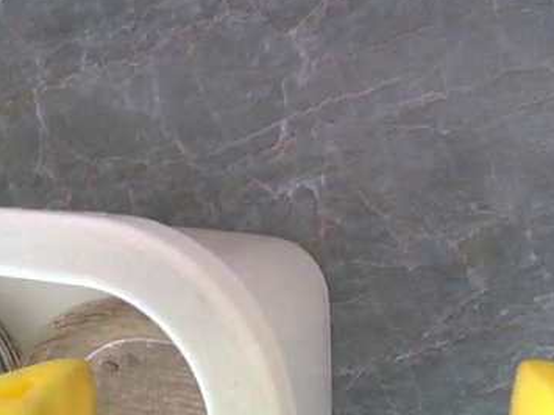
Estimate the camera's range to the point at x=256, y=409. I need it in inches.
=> Depth: 4.5 inches.
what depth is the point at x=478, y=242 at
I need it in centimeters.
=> Roughly 27.2 centimeters.
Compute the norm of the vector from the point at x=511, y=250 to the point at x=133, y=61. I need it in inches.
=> Best guess: 8.1 inches.
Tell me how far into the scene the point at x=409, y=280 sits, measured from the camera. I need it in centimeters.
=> It's 28.1 centimeters away.
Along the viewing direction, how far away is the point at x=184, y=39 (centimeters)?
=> I'd say 30.5 centimeters.
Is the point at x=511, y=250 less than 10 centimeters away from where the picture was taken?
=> No
